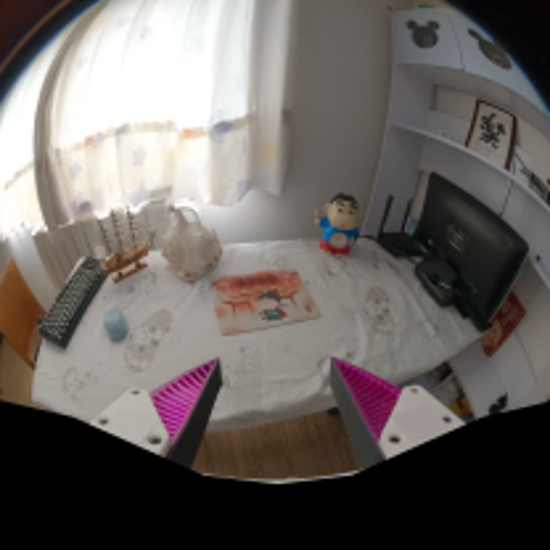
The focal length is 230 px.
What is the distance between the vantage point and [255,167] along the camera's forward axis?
33.01 inches

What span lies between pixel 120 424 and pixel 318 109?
100.4 centimetres

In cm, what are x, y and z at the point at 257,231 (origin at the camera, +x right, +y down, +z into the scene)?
(-7.9, -20.0, 104.8)

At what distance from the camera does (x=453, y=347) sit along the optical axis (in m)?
0.522

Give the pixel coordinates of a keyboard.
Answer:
[75, 300]

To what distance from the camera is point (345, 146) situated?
0.855 metres

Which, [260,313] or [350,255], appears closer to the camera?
[260,313]

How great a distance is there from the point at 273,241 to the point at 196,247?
317 mm

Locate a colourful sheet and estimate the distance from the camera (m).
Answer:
(263, 300), 0.618 m

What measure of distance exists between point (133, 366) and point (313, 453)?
989 millimetres

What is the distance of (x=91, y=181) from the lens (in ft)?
2.035

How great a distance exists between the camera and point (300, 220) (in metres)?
1.059

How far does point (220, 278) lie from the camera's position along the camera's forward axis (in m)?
0.665

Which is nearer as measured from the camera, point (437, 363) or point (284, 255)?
point (437, 363)

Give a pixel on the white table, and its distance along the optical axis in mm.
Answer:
(273, 358), 487 mm

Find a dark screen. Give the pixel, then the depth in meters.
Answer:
(471,239), 0.521 meters

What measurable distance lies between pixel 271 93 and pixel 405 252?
0.822 metres

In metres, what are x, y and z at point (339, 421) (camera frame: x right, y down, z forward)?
(0.350, 0.800, 1.038)

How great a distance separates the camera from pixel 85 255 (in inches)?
31.69

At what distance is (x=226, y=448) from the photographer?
34.86 inches

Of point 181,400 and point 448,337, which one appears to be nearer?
point 181,400
